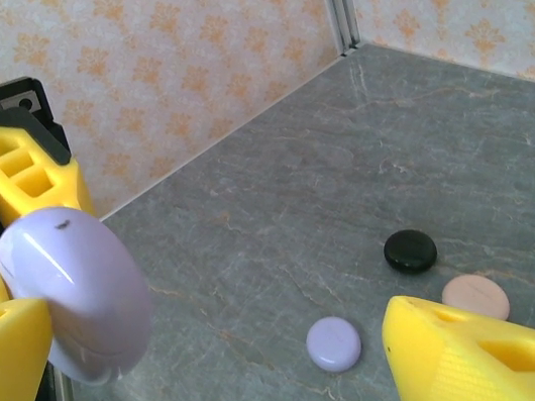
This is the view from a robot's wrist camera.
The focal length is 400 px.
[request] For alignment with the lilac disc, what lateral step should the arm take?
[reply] Right 0.108 meters.
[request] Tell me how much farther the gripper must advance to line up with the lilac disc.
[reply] 0.182 meters.
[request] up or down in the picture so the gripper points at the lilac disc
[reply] Down.
